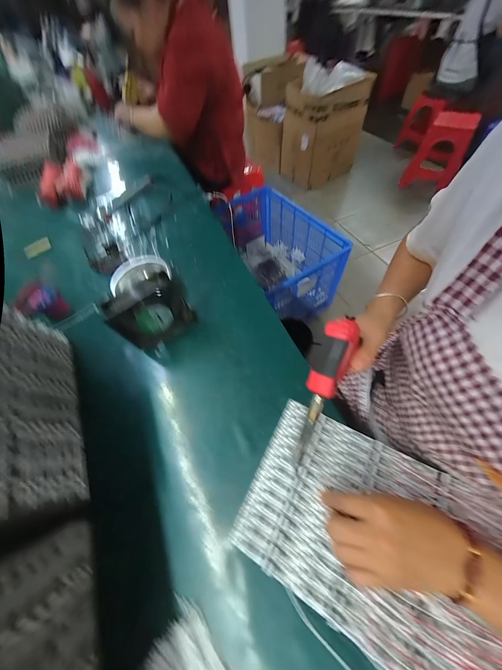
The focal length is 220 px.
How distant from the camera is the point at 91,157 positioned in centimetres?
82.2

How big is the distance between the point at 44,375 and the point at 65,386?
41mm

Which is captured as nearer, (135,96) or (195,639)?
(195,639)

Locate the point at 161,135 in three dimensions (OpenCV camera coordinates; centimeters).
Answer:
(-37.3, -83.0, 91.5)

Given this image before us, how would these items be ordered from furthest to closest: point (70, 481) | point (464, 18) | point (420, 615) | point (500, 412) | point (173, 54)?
point (464, 18), point (173, 54), point (70, 481), point (420, 615), point (500, 412)

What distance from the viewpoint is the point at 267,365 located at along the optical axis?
384 millimetres

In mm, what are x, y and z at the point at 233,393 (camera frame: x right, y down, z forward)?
(-30, 99, 371)

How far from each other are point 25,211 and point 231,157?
93.6 cm

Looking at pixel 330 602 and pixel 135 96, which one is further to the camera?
pixel 135 96

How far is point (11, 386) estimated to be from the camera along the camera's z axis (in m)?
0.297

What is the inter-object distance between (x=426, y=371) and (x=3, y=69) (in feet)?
8.233

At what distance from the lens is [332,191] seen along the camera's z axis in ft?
5.775

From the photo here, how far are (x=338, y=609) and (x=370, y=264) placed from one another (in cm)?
157.6

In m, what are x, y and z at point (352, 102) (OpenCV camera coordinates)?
(0.693, -1.581, 1.496)

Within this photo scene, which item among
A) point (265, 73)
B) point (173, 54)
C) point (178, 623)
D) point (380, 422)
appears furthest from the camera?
point (265, 73)

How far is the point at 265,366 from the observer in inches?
15.12

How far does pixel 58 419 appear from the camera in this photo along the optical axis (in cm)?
34.2

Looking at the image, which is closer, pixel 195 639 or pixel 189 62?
pixel 195 639

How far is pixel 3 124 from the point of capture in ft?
3.902

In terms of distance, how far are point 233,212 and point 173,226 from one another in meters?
0.868

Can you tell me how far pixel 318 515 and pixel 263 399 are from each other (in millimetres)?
161

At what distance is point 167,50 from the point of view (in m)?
0.812

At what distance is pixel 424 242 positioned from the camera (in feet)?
1.045
